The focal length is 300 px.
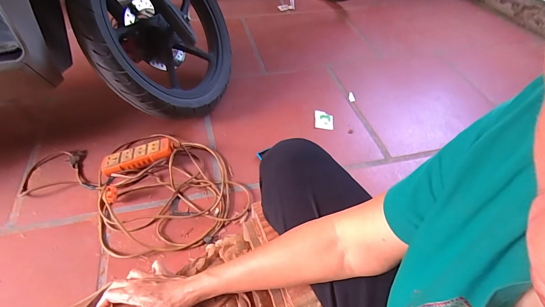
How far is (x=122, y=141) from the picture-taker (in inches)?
35.42

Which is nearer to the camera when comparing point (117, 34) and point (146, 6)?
point (117, 34)

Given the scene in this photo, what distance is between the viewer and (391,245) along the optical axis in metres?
0.30

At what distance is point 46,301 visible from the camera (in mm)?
604

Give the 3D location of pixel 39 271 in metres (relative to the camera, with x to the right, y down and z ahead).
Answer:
(-0.518, 0.262, 0.645)

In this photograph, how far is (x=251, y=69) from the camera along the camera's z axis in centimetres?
118.6

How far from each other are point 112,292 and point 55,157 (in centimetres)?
59.6

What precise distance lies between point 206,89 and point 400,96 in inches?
28.02

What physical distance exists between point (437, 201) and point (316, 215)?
0.18 meters

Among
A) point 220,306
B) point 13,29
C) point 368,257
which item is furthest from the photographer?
point 13,29

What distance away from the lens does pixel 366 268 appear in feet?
1.14

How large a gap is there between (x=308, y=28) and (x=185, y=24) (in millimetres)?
849

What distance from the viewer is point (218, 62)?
1.05 m

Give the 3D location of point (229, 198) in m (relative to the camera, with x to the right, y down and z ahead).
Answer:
(-0.117, 0.120, 0.799)

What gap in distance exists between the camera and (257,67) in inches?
47.15

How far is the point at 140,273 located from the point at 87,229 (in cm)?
34.3

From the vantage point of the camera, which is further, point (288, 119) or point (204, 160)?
point (288, 119)

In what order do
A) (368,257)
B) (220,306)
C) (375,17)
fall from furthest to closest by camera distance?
(375,17) → (220,306) → (368,257)

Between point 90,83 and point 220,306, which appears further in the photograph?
point 90,83

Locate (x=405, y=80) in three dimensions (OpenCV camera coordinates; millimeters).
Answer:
(525, -289, 1183)

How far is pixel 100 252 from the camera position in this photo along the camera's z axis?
2.215ft

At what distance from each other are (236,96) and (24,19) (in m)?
0.62

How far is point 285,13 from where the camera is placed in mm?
1566
